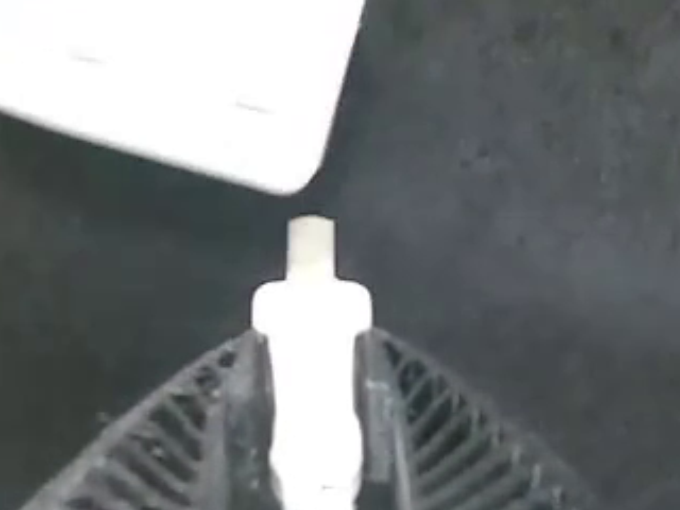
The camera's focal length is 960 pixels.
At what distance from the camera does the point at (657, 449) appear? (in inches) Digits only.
5.7
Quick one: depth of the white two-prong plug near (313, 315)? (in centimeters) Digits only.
12.7
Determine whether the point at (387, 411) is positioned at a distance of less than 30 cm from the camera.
Yes
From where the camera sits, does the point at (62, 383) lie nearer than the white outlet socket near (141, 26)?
No
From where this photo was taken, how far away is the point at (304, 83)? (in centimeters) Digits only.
11.8
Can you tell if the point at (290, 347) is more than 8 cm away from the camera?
Yes
